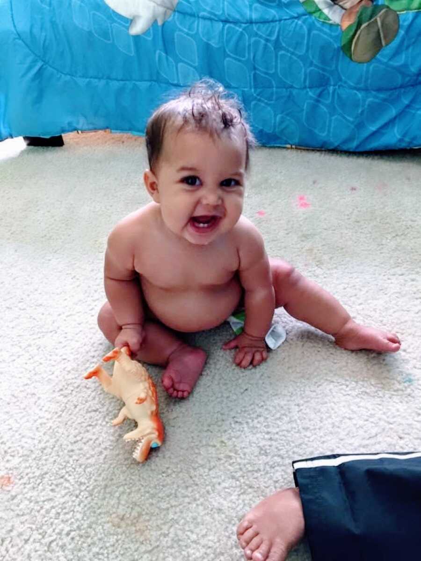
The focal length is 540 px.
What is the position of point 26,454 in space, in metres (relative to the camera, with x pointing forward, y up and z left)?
(0.67, -0.22, 0.23)

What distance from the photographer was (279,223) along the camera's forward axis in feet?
3.57

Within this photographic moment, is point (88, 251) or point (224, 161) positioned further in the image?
point (88, 251)

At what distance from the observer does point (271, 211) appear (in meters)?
1.13

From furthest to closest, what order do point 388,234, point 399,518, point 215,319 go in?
point 388,234 → point 215,319 → point 399,518

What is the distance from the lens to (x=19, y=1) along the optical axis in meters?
1.31

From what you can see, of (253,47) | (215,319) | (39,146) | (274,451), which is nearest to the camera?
(274,451)

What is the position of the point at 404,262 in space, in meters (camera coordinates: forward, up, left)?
(0.95, 0.03, -0.34)

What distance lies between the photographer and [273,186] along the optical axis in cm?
122

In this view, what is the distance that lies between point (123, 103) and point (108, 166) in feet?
0.53

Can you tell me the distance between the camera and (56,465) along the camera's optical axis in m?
0.66

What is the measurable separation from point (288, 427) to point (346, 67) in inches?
34.5

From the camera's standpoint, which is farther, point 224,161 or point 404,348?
point 404,348

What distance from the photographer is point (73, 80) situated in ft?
4.41

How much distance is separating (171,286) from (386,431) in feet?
1.11

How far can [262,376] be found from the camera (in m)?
0.76

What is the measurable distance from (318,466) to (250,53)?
3.22ft

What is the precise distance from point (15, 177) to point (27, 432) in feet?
2.63

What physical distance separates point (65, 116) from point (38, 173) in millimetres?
171

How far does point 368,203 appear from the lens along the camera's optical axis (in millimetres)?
1130

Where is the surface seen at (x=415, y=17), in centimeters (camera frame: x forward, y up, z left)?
(114, 56, -44)

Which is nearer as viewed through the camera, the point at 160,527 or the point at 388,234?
the point at 160,527

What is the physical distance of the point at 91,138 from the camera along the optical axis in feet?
4.92
